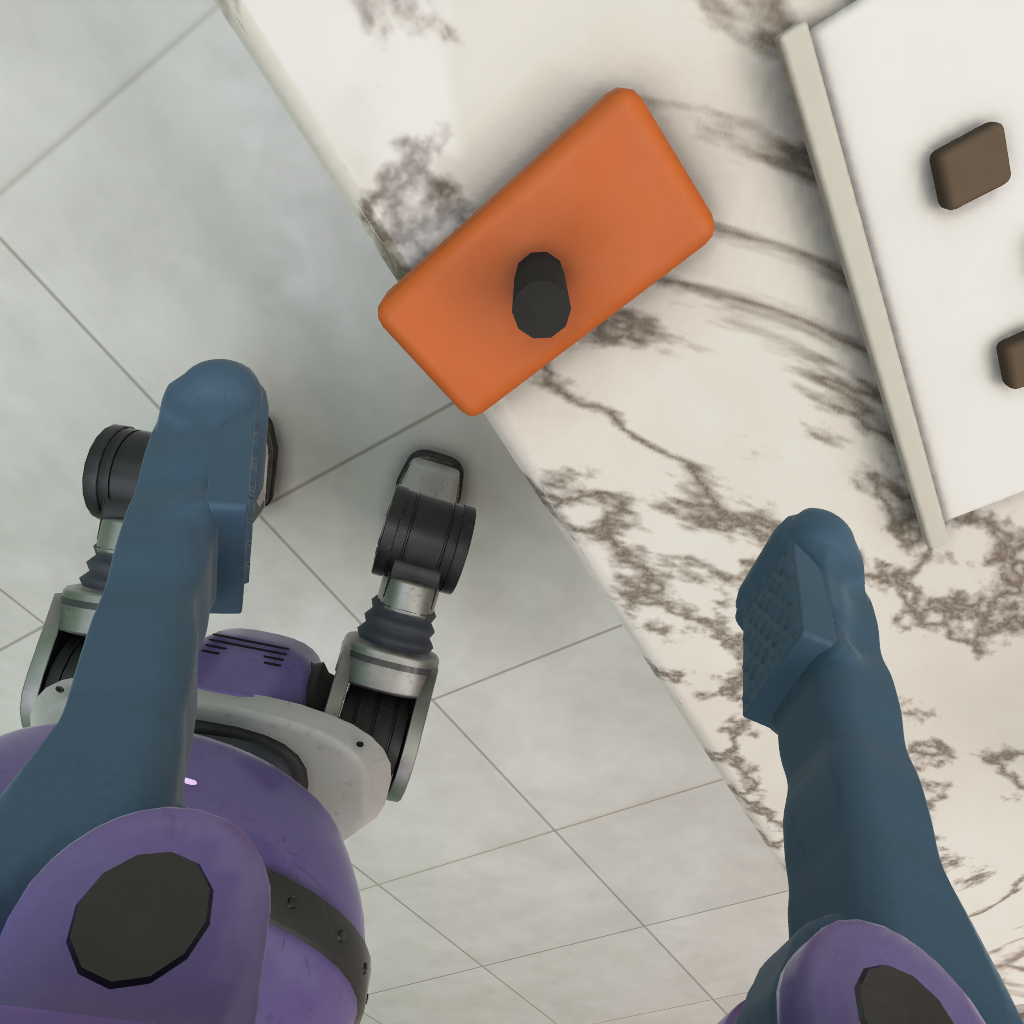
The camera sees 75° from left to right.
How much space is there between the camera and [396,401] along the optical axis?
1.124m

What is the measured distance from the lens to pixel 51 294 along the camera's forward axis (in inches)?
40.80

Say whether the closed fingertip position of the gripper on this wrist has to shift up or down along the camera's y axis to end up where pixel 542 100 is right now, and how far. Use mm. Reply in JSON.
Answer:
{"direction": "up", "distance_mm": 154}

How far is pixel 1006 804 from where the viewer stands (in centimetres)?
48.9

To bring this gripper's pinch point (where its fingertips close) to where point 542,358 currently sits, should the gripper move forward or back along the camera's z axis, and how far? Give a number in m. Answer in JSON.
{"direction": "forward", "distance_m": 0.145}

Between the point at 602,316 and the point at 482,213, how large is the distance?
0.062m

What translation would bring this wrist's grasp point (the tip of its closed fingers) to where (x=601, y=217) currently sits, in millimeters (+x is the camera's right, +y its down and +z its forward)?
(31, -107, 113)

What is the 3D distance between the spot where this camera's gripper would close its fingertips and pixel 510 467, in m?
1.057

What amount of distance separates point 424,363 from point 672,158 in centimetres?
12.3

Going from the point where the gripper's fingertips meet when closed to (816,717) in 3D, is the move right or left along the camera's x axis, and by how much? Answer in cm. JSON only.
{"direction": "right", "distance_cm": 4.3}

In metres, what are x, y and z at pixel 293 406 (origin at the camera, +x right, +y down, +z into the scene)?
(-0.373, -0.180, 1.133)

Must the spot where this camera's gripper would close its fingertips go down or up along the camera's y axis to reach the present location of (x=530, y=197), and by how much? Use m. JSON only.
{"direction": "up", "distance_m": 0.113}

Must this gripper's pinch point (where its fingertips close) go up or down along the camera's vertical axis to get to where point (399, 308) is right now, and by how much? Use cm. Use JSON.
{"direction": "up", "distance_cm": 7.9}

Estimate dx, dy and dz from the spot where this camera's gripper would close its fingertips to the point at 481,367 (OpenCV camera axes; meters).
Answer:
(-0.015, -0.058, 0.147)

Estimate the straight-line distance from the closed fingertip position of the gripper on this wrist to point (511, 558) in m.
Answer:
1.171

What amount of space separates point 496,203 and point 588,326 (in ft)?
0.194

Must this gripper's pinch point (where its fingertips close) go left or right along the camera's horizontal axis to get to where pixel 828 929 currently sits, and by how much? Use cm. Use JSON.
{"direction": "right", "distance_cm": 2.8}

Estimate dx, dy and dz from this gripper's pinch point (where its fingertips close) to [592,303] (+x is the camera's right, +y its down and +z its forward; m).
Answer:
(0.030, -0.081, 0.131)

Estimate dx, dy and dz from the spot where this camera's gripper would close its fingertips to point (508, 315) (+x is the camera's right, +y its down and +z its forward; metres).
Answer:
(-0.004, -0.077, 0.134)

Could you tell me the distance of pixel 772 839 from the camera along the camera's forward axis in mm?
522
